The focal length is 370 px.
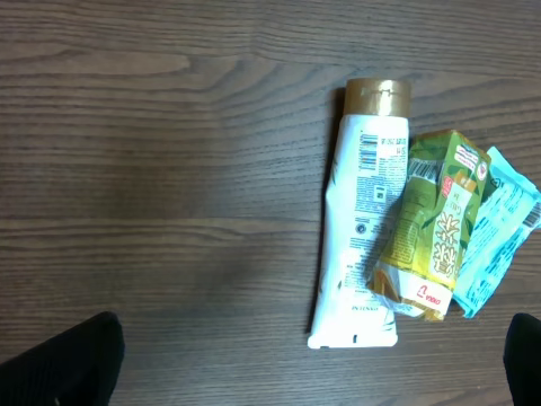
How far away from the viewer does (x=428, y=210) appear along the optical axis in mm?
242

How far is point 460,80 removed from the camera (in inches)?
11.50

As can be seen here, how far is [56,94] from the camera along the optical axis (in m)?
0.276

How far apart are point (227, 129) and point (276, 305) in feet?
0.475

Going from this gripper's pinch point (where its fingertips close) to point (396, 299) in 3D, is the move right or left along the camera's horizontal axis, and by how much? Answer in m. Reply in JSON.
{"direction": "right", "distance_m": 0.074}

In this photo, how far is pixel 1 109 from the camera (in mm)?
275

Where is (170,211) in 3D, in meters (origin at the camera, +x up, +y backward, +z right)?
(-0.006, -0.287, -0.075)

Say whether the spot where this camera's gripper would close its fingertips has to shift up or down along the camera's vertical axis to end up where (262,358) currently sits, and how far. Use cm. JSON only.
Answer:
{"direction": "down", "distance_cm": 9.3}

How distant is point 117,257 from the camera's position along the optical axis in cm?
28.8

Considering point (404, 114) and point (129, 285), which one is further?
point (129, 285)

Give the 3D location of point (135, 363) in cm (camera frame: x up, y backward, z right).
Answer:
(-12.5, -29.6, -10.4)

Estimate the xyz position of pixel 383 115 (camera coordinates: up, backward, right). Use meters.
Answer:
(0.061, -0.249, 0.079)

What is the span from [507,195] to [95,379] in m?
0.296

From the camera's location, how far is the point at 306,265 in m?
0.297

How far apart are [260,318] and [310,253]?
0.066 meters

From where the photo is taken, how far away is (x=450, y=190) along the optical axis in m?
0.246

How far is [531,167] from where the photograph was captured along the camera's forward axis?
30.2 centimetres

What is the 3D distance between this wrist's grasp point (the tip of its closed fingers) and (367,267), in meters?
0.187

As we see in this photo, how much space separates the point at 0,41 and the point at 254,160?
191mm

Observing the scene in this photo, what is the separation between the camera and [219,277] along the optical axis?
0.293 m

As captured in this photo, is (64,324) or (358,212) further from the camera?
(64,324)

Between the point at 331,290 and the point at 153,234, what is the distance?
14.2 cm

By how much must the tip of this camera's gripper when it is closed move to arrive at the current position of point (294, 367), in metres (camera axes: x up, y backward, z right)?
(-0.103, -0.209, 0.012)

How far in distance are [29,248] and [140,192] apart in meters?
0.088
